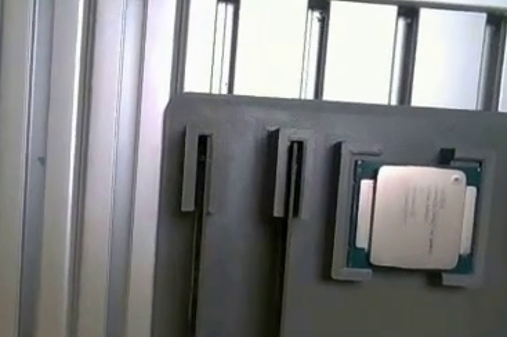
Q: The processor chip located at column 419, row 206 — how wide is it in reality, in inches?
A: About 1.5 inches.
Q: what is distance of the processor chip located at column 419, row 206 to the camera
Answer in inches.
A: About 8.8 inches.
